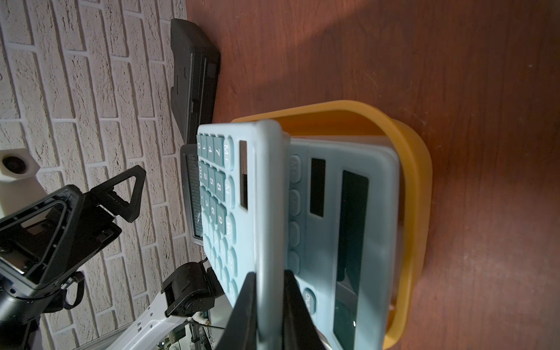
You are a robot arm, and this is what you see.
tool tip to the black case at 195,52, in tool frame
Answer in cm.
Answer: 14.8 cm to the left, 11.0 cm up and 37.2 cm forward to reach the black case at 195,52.
